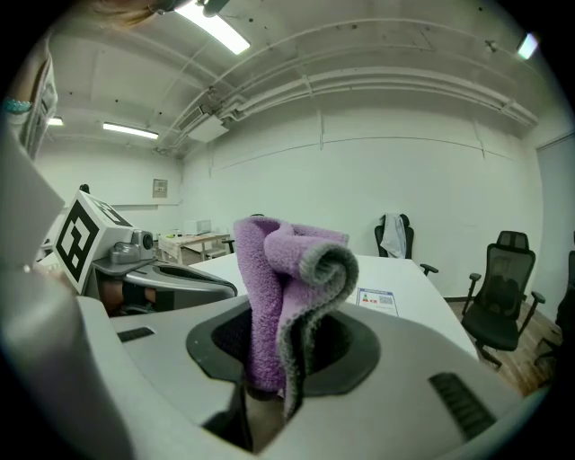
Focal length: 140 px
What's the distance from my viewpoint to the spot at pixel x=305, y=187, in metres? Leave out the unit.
1.91
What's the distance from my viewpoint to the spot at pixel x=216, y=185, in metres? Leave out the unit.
2.82
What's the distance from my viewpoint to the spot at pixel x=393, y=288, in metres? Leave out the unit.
0.15
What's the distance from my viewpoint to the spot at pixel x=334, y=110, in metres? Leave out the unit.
1.60
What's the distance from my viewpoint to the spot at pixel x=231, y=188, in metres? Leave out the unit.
2.59
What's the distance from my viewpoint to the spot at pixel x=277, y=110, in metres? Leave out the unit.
2.01
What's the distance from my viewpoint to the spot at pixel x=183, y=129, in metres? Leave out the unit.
2.00
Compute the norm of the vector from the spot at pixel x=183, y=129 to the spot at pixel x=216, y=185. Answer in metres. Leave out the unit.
1.40
